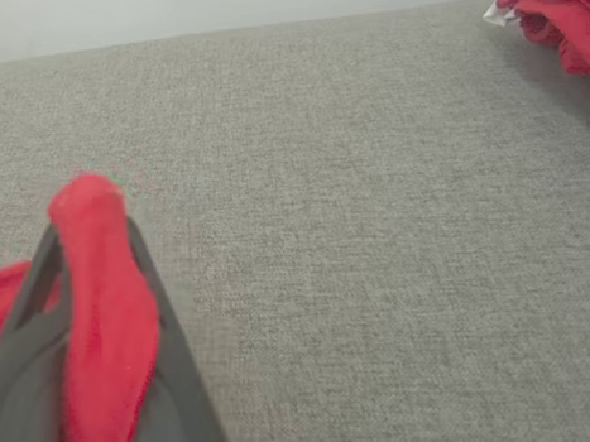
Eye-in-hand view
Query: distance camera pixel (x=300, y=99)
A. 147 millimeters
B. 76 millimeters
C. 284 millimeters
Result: C
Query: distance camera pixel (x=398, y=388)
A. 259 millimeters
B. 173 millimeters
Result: B
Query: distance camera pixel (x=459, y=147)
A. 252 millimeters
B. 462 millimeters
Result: A
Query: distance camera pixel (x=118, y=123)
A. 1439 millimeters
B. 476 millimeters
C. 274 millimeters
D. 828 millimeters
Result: C
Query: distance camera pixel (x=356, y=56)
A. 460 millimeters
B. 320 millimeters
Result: B
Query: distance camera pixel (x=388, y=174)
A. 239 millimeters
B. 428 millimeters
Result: A
